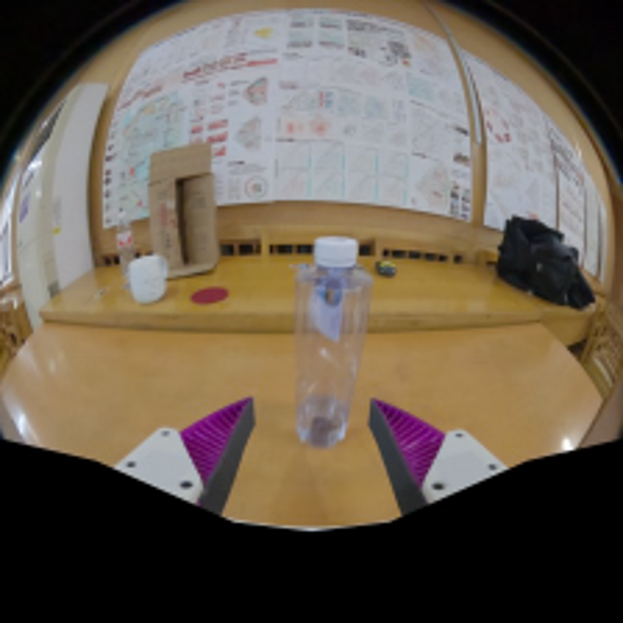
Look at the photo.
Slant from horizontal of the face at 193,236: 88 degrees
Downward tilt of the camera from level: 28 degrees
